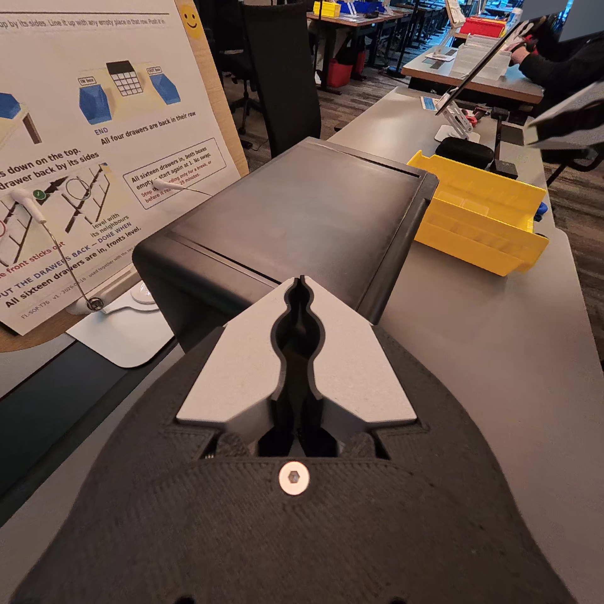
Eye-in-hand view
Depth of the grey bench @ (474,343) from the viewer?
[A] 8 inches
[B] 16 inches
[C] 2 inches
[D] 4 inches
B
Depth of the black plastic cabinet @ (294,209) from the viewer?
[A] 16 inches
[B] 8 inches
B
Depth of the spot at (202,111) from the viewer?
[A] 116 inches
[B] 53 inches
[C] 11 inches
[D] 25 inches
C
